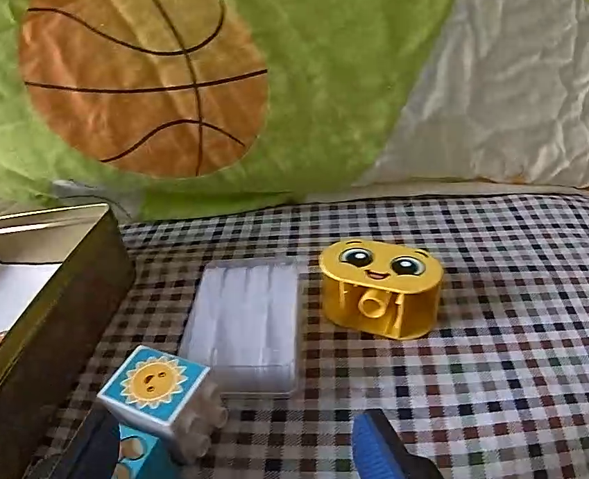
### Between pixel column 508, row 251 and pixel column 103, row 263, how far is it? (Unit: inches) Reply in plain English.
Straight-line distance, pixel column 103, row 263 to pixel column 508, row 251: 9.9 inches.

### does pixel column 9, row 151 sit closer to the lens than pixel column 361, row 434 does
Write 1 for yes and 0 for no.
0

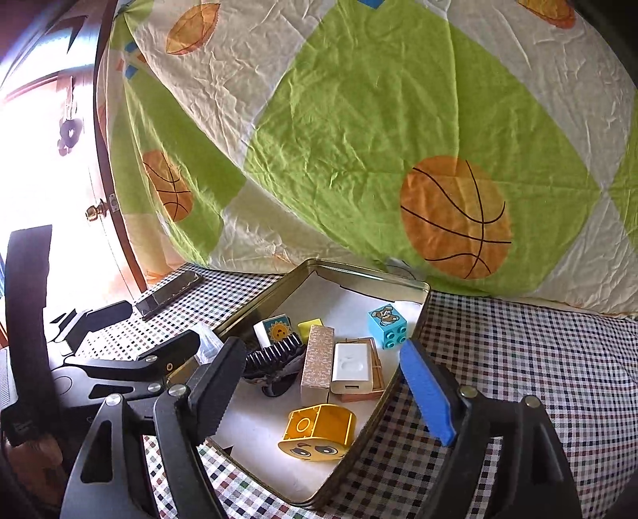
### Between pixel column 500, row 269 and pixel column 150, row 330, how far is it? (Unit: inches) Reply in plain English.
Straight-line distance, pixel column 150, row 330 to pixel column 500, row 269: 21.3 inches.

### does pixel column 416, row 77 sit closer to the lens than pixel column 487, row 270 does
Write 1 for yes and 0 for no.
1

